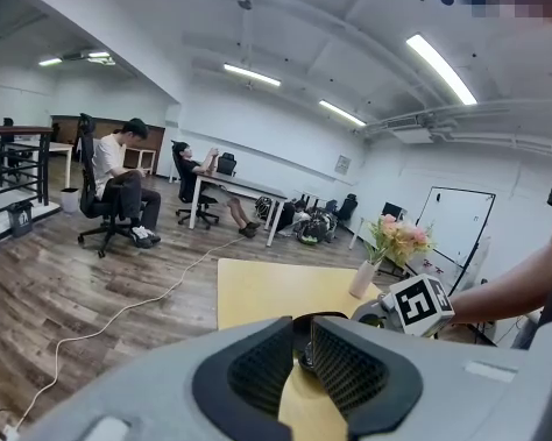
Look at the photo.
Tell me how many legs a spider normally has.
A spider normally has eight legs.

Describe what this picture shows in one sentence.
A wide-angle view from a gripper shows a room with white walls, two seated people, desks, and a vase of flowers near a light yellow tabletop.

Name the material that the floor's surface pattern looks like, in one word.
Wood

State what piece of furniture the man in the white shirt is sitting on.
The man in the white shirt is sitting on an office chair.

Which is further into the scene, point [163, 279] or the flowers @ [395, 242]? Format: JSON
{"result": "point [163, 279]"}

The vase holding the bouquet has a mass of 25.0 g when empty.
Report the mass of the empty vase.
25.0 g

